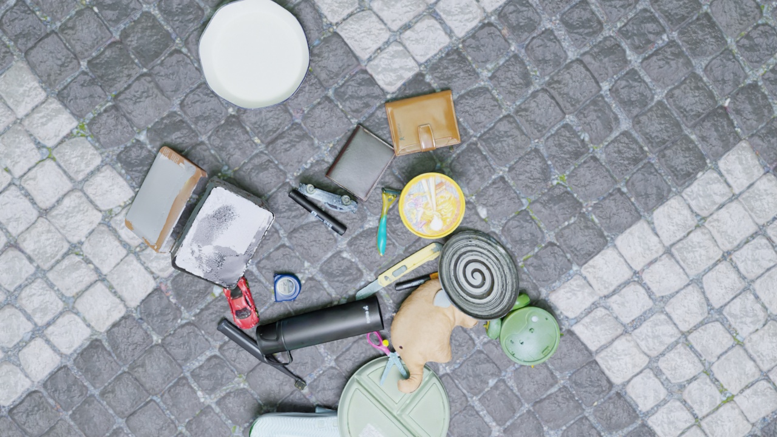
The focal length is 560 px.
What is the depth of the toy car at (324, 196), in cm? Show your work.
Edges: (297, 188), (358, 207)
Real span parallel to the image plane ≈ 12.2 cm
Span in pixels = sqrt((358 - 297)^2 + (207 - 188)^2) = 64 px
Distance from the camera = focal length * real span / span in pixels = 560 * 12.2 / 64 = 106.8 cm
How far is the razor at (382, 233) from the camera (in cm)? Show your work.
Edges: (389, 188), (383, 255)
Real span parallel to the image plane ≈ 13.2 cm
Span in pixels = sqrt((389 - 383)^2 + (255 - 188)^2) = 67 px
Distance from the camera = focal length * real span / span in pixels = 560 * 13.2 / 67 = 110.3 cm
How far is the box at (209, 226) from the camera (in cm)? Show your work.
Edges: (138, 189), (254, 255)
Real span parallel to the image plane ≈ 24.9 cm
Span in pixels = sqrt((254 - 138)^2 + (255 - 189)^2) = 133 px
Distance from the camera = focal length * real span / span in pixels = 560 * 24.9 / 133 = 104.8 cm
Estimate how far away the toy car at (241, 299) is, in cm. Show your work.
Edges: (239, 280), (255, 326)
Real span parallel to the image plane ≈ 9.7 cm
Span in pixels = sqrt((255 - 239)^2 + (326 - 280)^2) = 49 px
Distance from the camera = focal length * real span / span in pixels = 560 * 9.7 / 49 = 110.9 cm
